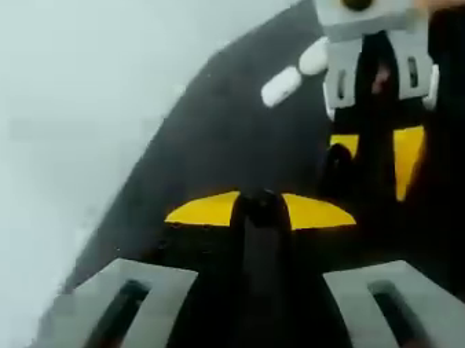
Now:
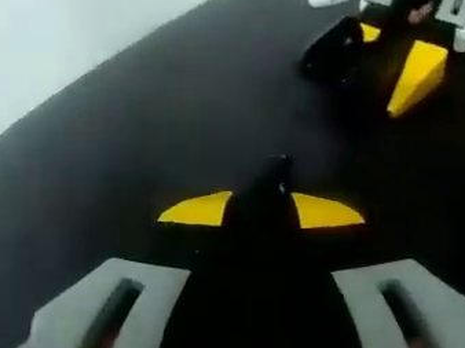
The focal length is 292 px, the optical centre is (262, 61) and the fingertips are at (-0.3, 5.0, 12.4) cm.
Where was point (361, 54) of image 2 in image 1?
[358, 173]
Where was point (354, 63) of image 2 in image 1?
[355, 181]
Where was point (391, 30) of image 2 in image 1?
[370, 132]
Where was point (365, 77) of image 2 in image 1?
[369, 187]
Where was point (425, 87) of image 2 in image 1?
[418, 165]
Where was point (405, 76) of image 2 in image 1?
[398, 166]
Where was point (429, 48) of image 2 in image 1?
[409, 132]
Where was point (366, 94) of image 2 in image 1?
[376, 200]
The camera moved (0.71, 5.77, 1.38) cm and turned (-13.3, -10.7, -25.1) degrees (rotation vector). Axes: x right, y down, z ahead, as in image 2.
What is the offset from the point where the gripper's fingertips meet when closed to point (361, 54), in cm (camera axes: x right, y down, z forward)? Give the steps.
In image 1: (358, 173)
Lens distortion: too large to triangulate
Depth by eye ≈ 16.9 cm
Right of the camera ≈ 5.9 cm
Down from the camera ≈ -0.4 cm
From the fingertips = (right, down, depth) - fingertips = (5.9, -0.4, 16.9) - (-0.3, 5.0, 12.4) = (6.2, -5.4, 4.5) cm
Would closing now pinch that exact spot? no
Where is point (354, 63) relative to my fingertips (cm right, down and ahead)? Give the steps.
In image 1: (355, 181)
Lens distortion: too large to triangulate
Depth by eye ≈ 16.7 cm
Right of the camera ≈ 5.4 cm
Down from the camera ≈ 0.2 cm
From the fingertips = (right, down, depth) - fingertips = (5.4, 0.2, 16.7) - (-0.3, 5.0, 12.4) = (5.7, -4.8, 4.3) cm
Would closing now pinch that exact spot? no
